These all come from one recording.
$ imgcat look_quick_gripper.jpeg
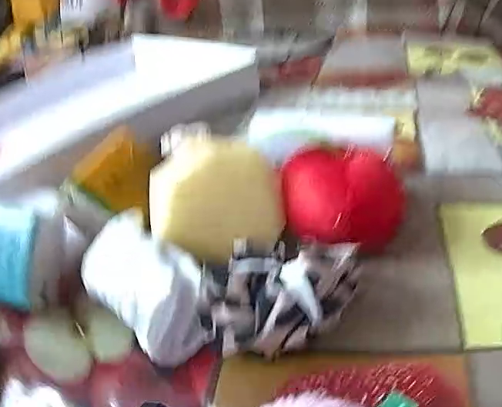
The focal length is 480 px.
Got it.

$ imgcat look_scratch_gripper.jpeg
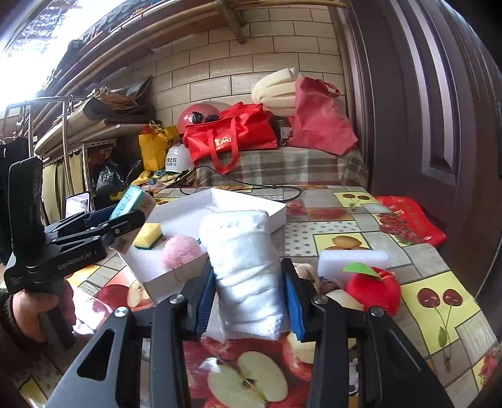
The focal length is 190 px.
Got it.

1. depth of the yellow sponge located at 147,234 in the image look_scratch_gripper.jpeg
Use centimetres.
32.1
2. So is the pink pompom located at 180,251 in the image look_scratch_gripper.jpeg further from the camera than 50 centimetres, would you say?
no
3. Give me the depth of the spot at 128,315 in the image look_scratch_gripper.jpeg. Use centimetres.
6.1
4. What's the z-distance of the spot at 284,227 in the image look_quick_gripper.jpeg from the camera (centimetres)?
23.2
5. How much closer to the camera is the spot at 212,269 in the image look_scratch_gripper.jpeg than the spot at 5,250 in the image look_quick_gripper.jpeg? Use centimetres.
12.4
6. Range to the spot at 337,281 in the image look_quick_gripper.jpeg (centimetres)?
18.1
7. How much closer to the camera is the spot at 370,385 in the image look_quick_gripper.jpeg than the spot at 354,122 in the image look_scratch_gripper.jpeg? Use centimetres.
57.5
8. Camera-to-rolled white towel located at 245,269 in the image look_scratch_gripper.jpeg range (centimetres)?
9.8
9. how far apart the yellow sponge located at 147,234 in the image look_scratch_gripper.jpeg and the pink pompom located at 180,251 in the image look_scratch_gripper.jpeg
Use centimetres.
11.9
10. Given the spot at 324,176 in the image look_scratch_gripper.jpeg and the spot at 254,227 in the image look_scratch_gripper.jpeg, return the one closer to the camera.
spot at 254,227 in the image look_scratch_gripper.jpeg
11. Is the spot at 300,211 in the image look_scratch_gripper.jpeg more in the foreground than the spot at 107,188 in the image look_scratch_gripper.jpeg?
yes
